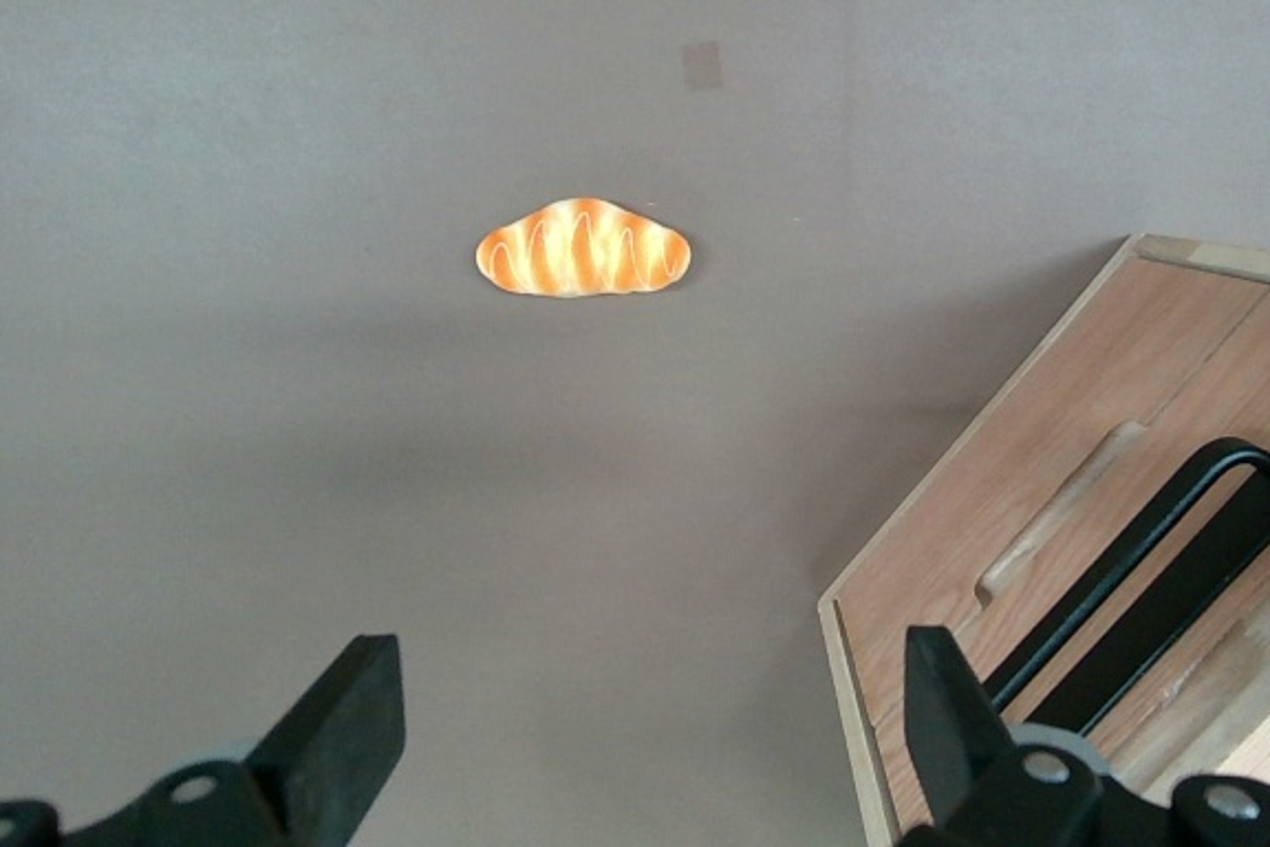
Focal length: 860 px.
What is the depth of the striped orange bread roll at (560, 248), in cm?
54.9
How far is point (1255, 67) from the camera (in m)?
0.55
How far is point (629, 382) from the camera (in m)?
0.58
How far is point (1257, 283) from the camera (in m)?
0.41
